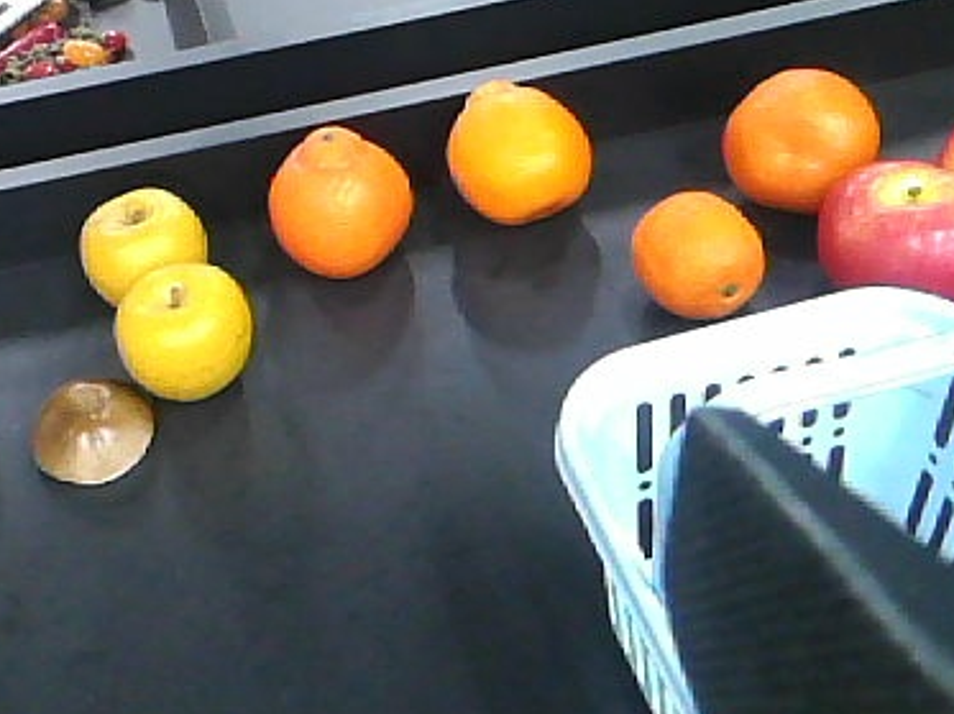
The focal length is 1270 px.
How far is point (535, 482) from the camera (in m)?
0.681
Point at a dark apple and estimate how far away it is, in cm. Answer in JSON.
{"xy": [899, 221], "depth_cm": 69.0}
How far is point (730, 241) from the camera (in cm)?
72.3
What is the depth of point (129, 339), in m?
0.730
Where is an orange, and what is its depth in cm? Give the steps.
Location: (517, 152)
Opposite edges: (453, 124), (584, 189)
Span in pixels = sqrt((584 - 453)**2 + (189 - 124)**2) = 146 px
Actual span ~ 9.2 cm
Depth = focal length * actual span / span in pixels = 1270 * 9.2 / 146 = 80.0 cm
